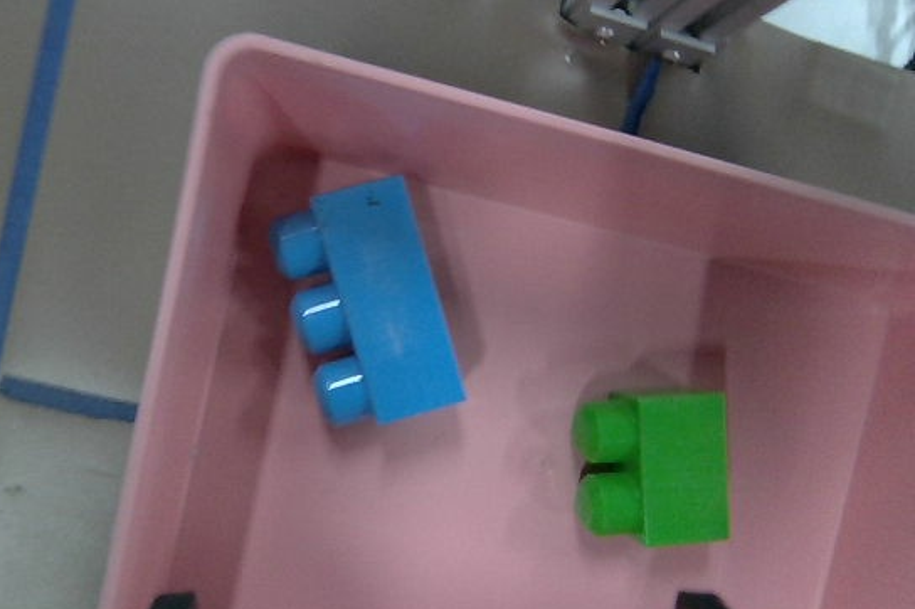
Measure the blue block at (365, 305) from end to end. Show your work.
True size ≈ 9.5 cm
Opposite edges: (332, 193), (398, 417)
Size in the image = √((398 - 332)² + (417 - 193)²) = 234 px
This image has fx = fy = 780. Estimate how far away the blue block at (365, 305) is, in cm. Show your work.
Distance = focal length · true size / size in the image = 780 · 9.5 / 234 = 31.7 cm
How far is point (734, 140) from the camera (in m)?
0.376
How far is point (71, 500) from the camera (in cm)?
35.0
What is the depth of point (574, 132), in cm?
24.6
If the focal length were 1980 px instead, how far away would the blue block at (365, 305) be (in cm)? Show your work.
Distance = focal length · true size / size in the image = 1980 · 9.5 / 234 = 80.4 cm
